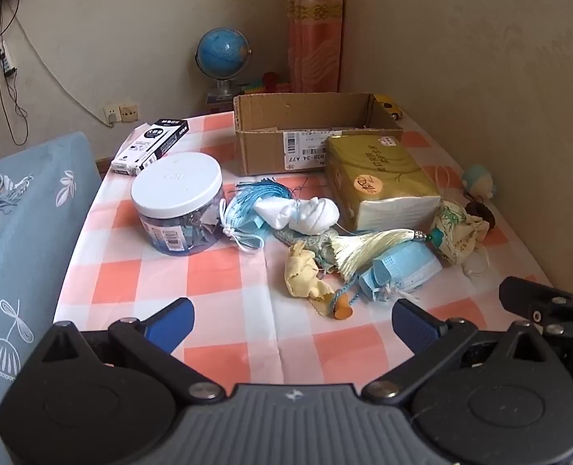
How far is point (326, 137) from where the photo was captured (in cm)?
37.0

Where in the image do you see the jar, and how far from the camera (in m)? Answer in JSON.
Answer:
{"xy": [180, 203], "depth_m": 0.268}

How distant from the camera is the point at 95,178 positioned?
834 mm

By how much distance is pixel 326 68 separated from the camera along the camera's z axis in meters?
0.879

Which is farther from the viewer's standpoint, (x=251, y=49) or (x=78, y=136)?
(x=251, y=49)

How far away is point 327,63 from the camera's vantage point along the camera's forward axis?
868 mm

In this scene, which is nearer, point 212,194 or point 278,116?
point 212,194

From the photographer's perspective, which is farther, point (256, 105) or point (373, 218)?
point (256, 105)

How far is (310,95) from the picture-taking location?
1.501 ft

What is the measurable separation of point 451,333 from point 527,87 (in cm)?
38.2

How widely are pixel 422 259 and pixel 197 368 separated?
0.227m

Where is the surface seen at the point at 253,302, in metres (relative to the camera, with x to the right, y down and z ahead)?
(-0.030, 0.064, 0.271)

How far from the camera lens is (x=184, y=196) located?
275mm

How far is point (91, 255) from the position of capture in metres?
0.312

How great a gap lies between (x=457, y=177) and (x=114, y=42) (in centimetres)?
136.0

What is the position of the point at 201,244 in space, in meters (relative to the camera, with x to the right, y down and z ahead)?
(-0.089, 0.013, 0.311)

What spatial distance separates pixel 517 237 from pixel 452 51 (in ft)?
1.052

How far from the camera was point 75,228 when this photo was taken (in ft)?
2.383
